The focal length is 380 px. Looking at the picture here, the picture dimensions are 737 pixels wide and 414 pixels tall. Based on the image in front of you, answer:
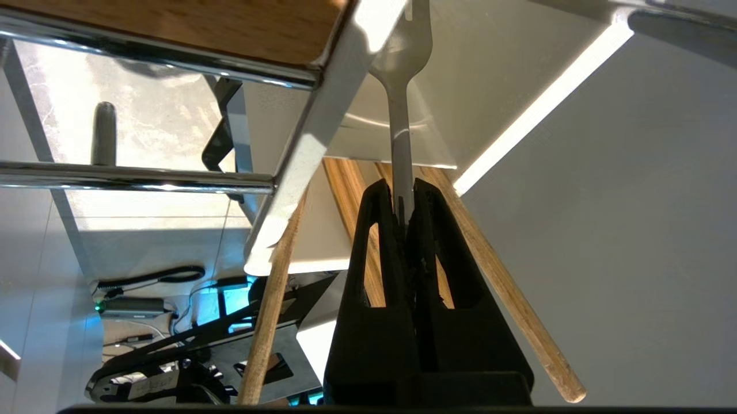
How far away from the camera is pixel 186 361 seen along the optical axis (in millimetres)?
395

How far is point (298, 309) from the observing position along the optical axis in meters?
0.401

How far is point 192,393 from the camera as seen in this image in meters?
0.397

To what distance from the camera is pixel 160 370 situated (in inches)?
15.55

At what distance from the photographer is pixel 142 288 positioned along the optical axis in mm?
1309

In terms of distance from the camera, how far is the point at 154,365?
0.391m

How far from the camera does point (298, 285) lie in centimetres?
42.8
